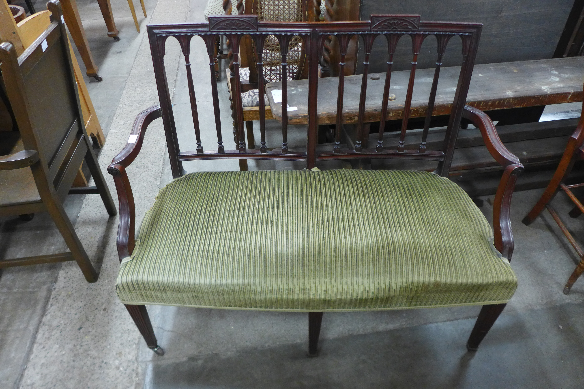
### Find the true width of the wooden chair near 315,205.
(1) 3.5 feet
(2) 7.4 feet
(1)

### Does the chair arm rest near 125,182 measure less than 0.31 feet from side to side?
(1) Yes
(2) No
(1)

